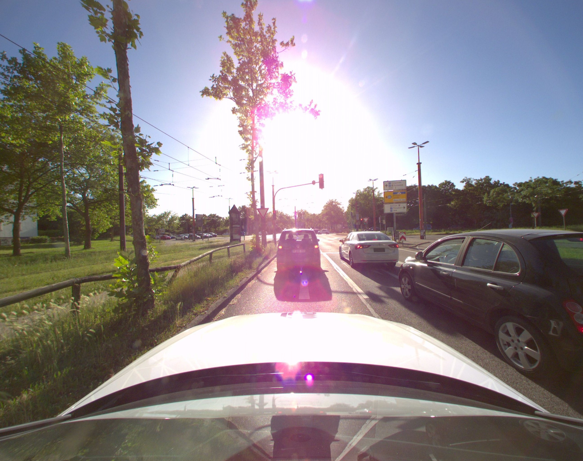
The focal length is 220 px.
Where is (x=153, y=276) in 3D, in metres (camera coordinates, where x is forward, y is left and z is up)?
(3.89, 2.53, -0.83)

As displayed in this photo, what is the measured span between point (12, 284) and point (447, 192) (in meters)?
78.3

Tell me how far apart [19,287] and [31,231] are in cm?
5199

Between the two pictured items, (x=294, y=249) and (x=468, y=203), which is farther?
(x=468, y=203)

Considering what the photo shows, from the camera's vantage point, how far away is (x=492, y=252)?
3.17 meters

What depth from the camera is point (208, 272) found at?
20.2 feet

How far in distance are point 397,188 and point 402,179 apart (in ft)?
3.17

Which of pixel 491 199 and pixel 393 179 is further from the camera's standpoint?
pixel 491 199

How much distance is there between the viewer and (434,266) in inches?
148

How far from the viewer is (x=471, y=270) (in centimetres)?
301

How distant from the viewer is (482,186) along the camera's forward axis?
193ft

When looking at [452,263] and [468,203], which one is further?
[468,203]

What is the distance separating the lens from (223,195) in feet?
72.0

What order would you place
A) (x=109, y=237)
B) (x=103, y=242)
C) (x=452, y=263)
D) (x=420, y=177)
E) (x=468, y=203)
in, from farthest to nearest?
(x=468, y=203) → (x=109, y=237) → (x=103, y=242) → (x=420, y=177) → (x=452, y=263)

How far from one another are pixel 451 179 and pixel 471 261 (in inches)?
3057

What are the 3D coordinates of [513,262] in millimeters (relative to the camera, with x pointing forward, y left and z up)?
(2551, -2553, -382)

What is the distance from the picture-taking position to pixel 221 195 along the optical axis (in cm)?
2223

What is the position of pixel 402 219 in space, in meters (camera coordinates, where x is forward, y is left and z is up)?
(67.58, -33.16, 3.03)

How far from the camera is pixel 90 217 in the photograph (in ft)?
91.1

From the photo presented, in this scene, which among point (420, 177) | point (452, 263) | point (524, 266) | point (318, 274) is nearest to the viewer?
point (524, 266)

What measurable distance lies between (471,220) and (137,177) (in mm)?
77723

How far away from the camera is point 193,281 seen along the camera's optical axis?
515cm

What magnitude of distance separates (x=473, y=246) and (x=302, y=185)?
49.3 ft
